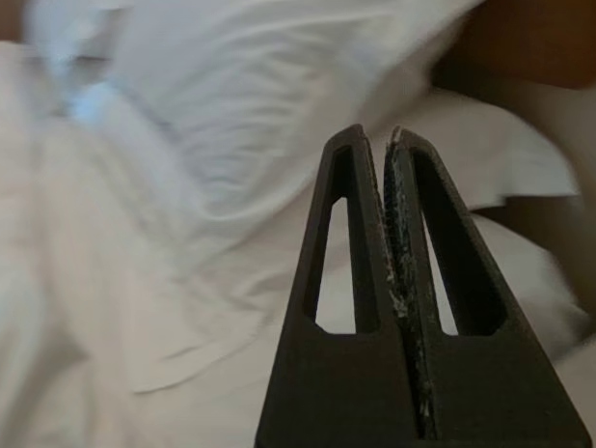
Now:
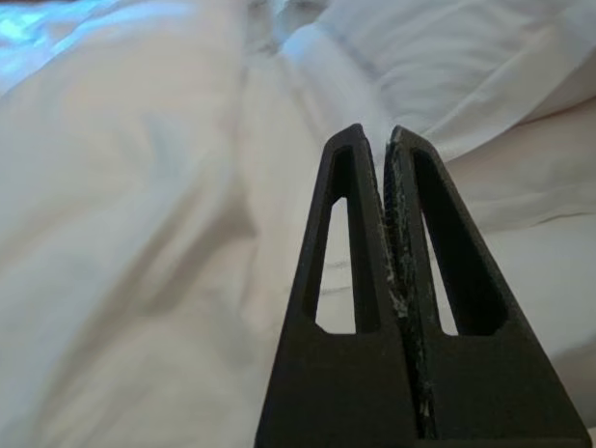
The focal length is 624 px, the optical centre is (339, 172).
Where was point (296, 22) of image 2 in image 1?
[83, 79]
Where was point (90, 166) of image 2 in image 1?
out of view
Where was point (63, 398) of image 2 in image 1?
out of view
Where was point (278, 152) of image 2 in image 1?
[92, 238]
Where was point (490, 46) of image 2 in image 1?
[279, 101]
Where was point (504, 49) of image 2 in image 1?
[293, 101]
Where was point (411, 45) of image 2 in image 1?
[204, 110]
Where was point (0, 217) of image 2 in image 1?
out of view
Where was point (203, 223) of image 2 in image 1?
[25, 367]
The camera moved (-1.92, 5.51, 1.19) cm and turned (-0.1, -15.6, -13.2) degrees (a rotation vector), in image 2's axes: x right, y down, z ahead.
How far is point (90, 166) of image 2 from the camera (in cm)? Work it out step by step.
Same point in image 1: out of view, so can't triangulate
Depth ≈ 49.8 cm
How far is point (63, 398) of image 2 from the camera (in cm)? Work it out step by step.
Same point in image 1: out of view, so can't triangulate
Depth ≈ 37.8 cm
